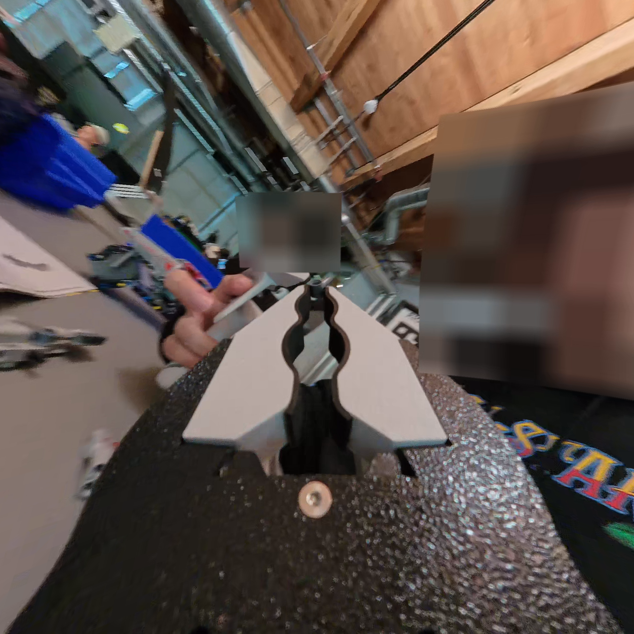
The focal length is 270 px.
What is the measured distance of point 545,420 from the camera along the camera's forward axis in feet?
0.807

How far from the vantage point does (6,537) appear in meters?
0.094

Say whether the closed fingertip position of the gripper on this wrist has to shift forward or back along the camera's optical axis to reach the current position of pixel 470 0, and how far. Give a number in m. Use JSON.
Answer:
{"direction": "forward", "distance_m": 1.766}

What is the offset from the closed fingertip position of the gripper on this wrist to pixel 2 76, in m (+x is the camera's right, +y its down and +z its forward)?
(-0.282, -0.202, 0.086)

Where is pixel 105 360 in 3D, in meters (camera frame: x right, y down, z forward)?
(-0.173, 0.035, 0.218)

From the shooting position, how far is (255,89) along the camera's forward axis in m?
3.096

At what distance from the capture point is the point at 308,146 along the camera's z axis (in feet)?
11.577

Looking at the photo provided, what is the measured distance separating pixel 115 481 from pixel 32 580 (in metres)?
0.084

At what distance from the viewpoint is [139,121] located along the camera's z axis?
4798 millimetres

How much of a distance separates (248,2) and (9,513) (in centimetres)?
489.6

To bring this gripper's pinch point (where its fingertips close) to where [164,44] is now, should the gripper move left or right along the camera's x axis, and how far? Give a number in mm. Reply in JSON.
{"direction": "left", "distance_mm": 2544}

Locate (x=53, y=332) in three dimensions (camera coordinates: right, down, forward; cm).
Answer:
(-17.2, 1.0, 17.4)

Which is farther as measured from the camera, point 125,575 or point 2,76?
point 2,76

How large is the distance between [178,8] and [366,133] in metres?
3.563

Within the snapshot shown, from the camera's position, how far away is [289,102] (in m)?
3.738

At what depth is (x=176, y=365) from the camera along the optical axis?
0.227m

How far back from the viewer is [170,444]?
63 millimetres

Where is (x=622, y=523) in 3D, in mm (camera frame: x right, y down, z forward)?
(205, 138, 178)

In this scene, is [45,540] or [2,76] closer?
[45,540]

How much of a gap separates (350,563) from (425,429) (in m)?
0.034

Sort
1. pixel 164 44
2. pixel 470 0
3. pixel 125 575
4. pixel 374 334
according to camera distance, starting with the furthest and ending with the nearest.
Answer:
pixel 164 44, pixel 470 0, pixel 374 334, pixel 125 575

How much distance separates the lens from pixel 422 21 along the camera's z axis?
2.204 m

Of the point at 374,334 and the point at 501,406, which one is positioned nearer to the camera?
the point at 374,334

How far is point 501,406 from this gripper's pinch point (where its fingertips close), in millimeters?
250

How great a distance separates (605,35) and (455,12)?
101.4cm

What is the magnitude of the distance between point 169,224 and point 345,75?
2619 millimetres

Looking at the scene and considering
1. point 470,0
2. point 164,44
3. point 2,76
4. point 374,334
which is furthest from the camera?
point 164,44
